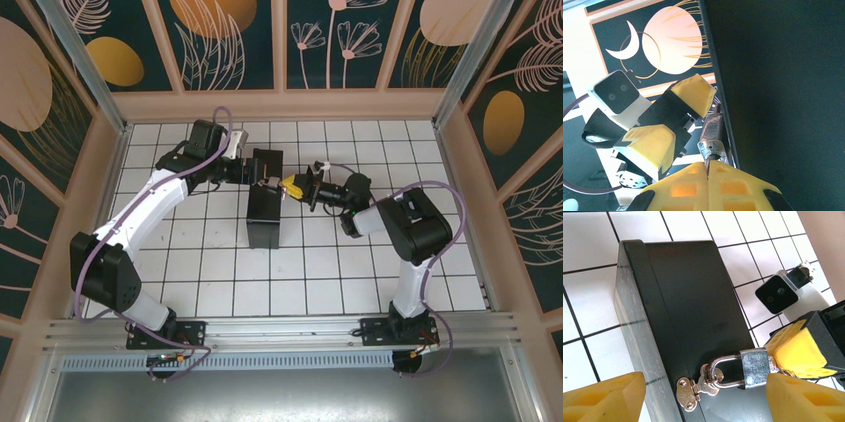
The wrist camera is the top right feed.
Move the jaws to point at the key at pixel column 707, row 168: how far each way? In m, please.
0.000 m left, 0.010 m up.

